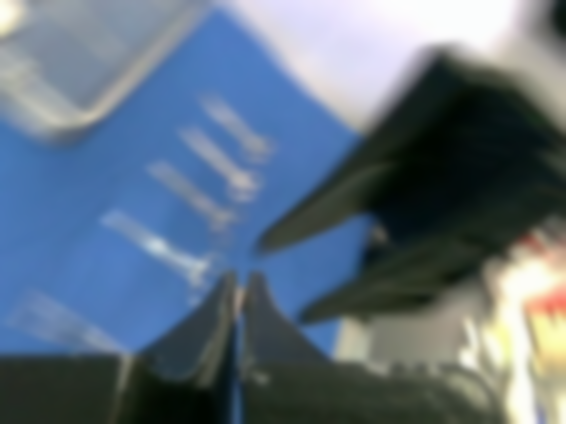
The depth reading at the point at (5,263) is 37.5 centimetres.
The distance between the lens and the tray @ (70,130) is 45.8 centimetres.
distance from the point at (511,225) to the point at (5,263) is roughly 40.7 centimetres
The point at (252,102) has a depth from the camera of 68.5 centimetres.
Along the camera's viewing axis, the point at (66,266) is 41.0 centimetres out.
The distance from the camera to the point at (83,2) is 52.4 centimetres.
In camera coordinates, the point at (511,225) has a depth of 17.4 centimetres.
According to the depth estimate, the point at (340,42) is 75.7 centimetres from the camera.
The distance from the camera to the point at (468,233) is 18.0 centimetres.
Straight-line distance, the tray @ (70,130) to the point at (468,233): 43.1 centimetres.
